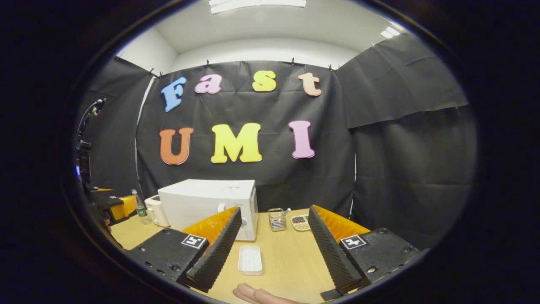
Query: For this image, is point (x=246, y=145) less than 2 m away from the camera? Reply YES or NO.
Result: YES.
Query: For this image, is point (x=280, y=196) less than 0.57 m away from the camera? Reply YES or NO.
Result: NO.
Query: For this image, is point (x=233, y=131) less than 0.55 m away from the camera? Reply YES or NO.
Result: NO.
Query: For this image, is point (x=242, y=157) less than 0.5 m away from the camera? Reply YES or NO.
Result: NO.
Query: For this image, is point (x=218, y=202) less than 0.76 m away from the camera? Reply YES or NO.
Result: YES.
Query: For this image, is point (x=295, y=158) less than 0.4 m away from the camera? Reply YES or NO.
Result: NO.
